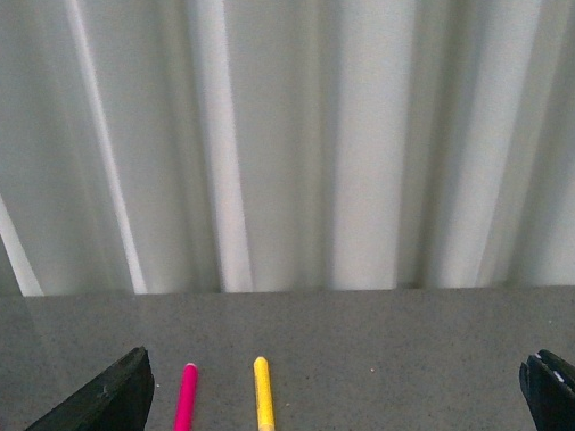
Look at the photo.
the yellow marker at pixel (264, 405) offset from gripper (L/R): 3.9 cm to the left
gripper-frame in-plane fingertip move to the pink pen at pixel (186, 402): 11.9 cm to the left, then 28.6 cm down
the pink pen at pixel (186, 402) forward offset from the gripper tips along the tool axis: 25.3 cm
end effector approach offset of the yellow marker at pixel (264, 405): 24.9 cm
